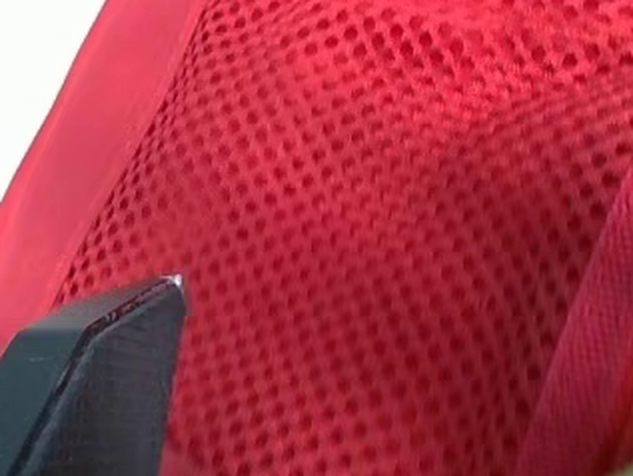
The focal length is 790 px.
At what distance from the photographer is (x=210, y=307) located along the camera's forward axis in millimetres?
135

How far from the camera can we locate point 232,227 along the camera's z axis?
140mm

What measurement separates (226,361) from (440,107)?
2.14 inches

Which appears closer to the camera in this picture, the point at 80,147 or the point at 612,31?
the point at 612,31

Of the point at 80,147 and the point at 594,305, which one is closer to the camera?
the point at 594,305

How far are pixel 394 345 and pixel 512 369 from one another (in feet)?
0.061

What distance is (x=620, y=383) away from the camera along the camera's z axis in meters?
0.100

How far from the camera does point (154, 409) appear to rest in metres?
0.092

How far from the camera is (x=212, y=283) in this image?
0.137 m

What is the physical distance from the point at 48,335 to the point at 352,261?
0.058 m

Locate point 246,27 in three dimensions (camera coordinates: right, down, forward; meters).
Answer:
(-0.013, -0.041, 0.153)

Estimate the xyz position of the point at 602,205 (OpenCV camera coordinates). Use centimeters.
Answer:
(4.0, -0.5, 10.8)

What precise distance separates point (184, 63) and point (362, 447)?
0.086 metres

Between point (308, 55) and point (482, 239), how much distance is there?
50 millimetres

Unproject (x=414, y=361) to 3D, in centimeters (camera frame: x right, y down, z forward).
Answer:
(1.5, 1.8, 11.6)

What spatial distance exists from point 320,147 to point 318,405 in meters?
0.044

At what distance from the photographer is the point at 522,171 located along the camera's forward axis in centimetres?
11.6

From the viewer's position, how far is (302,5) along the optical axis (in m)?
0.148

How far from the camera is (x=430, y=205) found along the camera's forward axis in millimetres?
123

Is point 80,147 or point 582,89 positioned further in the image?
point 80,147

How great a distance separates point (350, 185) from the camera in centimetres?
13.1
